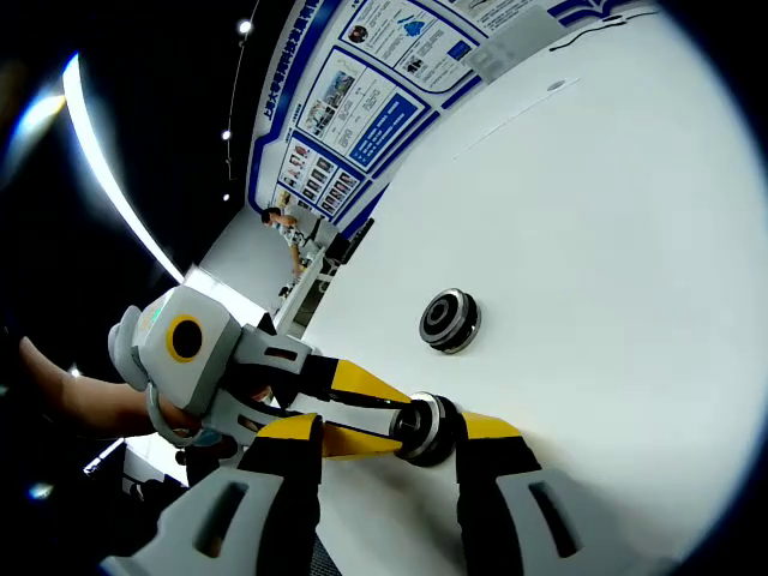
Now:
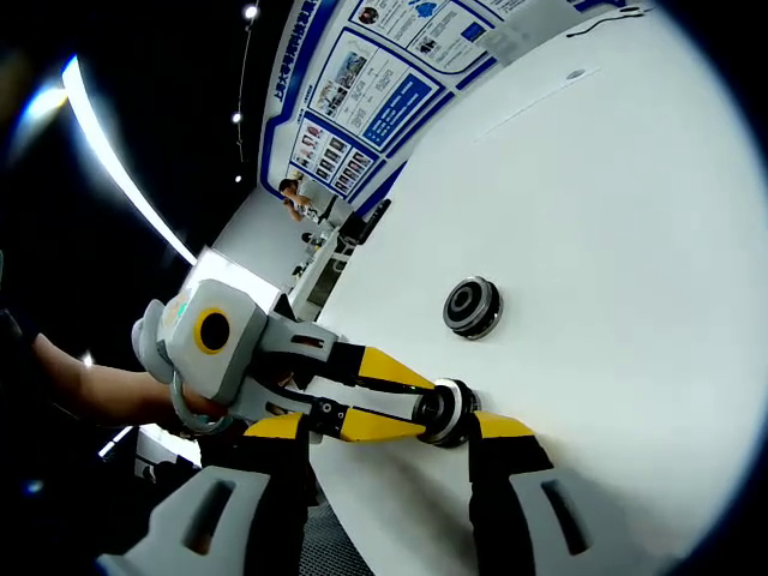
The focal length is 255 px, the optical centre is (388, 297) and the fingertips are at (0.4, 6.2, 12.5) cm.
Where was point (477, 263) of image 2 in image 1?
[454, 276]
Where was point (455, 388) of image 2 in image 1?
[432, 402]
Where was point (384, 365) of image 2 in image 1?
[358, 378]
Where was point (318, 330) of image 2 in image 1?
[292, 343]
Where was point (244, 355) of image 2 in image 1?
[217, 366]
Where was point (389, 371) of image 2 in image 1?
[363, 384]
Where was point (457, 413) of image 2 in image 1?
[435, 428]
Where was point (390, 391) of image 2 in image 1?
[365, 406]
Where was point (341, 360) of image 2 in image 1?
[314, 373]
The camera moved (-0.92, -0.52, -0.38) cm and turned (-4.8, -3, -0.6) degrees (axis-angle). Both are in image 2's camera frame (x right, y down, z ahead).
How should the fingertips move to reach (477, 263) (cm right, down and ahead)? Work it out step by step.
Match in image 1: (454, 276)
Lens distortion: small
With the camera's turn undone = (454, 276) rotated by (4.8, 3, 0.6) degrees = (470, 255)
Parallax in y = 255 − 263 = -8 px, too small to triangulate
Depth ≈ 21.0 cm
Right of the camera ≈ 7.6 cm
Down from the camera ≈ -2.9 cm
From the fingertips = (right, down, depth) − fingertips = (7.6, -2.9, 21.0) − (0.4, 6.2, 12.5) = (7.2, -9.1, 8.5) cm
Would closing now pinch that exact spot? no
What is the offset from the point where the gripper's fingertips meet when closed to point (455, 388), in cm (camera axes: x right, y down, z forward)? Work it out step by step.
Match in image 1: (432, 402)
Lens distortion: too large to triangulate
Depth ≈ 13.3 cm
Right of the camera ≈ 3.7 cm
Down from the camera ≈ 5.1 cm
From the fingertips = (right, down, depth) − fingertips = (3.7, 5.1, 13.3) − (0.4, 6.2, 12.5) = (3.3, -1.1, 0.8) cm
Would closing now pinch that exact spot? maybe
